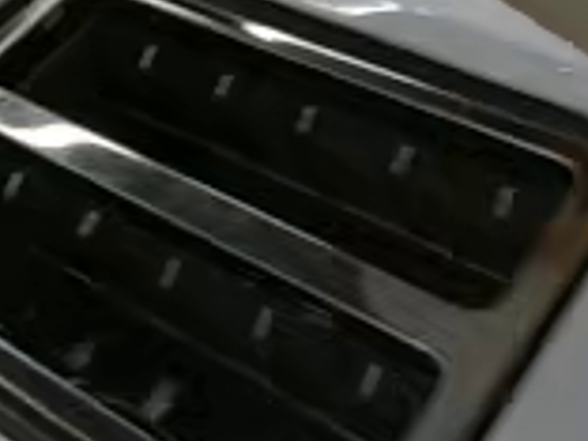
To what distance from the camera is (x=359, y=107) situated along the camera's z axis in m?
0.244

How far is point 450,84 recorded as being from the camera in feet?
0.776

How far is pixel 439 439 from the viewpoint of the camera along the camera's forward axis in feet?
0.600

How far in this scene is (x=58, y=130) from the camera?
0.835ft

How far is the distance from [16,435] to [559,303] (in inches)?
3.81

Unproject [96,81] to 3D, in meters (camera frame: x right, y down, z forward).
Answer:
(-0.049, -0.035, 0.285)

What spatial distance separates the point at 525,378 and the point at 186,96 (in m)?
0.119

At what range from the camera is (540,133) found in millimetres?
221

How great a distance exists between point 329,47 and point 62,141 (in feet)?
0.204

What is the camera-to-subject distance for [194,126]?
267 mm

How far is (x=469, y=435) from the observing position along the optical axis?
182 millimetres

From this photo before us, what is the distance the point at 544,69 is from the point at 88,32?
11.8 centimetres

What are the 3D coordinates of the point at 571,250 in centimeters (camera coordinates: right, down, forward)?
(4.9, 0.5, 20.0)

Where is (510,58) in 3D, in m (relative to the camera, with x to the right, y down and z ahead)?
(0.045, -0.034, 0.238)

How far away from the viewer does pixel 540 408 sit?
181 mm

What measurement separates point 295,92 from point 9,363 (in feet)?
0.282

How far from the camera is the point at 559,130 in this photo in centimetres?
22.0
